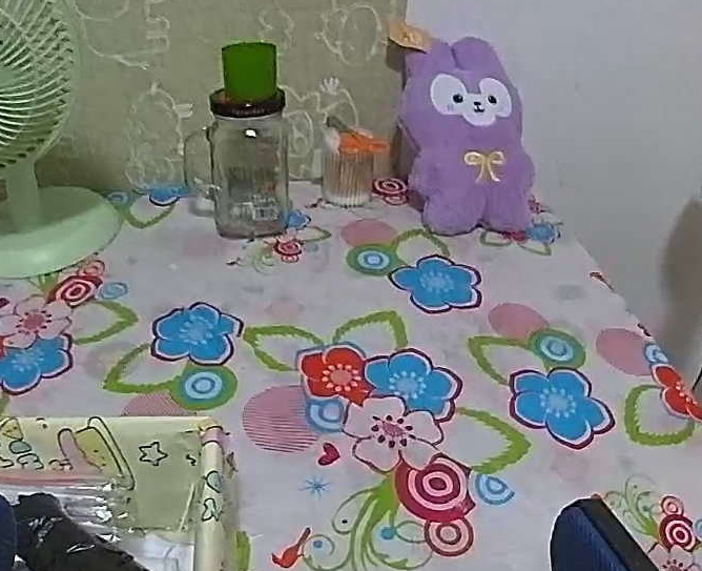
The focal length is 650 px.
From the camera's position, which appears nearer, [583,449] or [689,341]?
[583,449]

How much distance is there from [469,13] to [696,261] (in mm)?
561

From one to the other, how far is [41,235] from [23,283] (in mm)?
63

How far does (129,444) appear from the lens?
29.5 cm

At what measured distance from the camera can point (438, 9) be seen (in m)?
0.689

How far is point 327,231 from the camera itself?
663mm

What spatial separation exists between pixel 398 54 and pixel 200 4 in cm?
23.0

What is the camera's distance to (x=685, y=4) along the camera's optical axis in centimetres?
71.9

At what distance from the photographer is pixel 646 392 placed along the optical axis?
1.549 ft

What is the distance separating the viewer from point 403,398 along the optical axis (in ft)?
1.511

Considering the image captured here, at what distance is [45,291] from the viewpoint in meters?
0.552

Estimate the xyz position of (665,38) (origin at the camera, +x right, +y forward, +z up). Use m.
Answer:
(0.424, 0.742, 0.326)

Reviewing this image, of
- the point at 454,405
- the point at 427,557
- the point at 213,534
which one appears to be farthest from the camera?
the point at 454,405

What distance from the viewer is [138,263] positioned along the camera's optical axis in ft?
1.959

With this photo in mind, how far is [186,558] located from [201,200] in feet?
1.566

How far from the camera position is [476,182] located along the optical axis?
0.646m

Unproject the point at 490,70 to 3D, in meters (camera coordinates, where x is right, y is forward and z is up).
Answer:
(0.158, 0.683, 0.237)

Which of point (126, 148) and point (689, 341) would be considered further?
point (689, 341)

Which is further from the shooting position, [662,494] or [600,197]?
[600,197]

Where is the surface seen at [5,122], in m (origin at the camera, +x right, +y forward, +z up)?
(-0.276, 0.460, 0.136)

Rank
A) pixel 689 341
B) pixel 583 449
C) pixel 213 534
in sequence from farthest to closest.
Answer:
pixel 689 341 > pixel 583 449 > pixel 213 534

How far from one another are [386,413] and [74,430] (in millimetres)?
224
